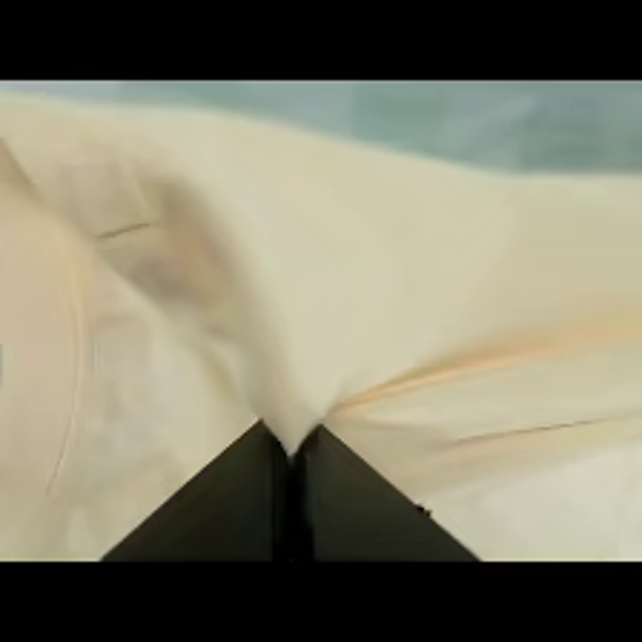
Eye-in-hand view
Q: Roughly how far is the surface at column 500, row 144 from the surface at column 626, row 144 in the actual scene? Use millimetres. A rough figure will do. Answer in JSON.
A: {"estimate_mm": 62}
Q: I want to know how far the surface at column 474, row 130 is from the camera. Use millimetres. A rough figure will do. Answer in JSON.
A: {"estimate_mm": 259}
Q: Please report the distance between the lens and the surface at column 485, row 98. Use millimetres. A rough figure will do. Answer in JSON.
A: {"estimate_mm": 256}
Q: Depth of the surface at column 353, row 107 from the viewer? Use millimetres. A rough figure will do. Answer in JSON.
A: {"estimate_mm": 241}
